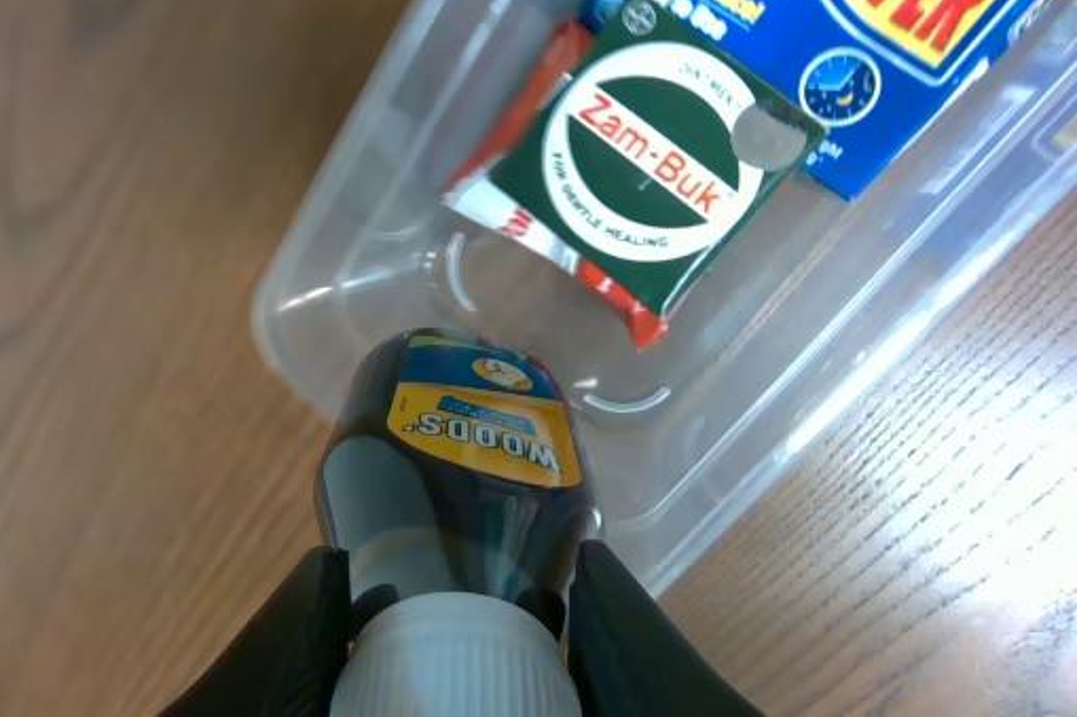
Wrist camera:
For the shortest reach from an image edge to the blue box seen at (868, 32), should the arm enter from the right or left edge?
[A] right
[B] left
A
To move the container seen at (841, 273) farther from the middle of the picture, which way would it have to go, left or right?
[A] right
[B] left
A
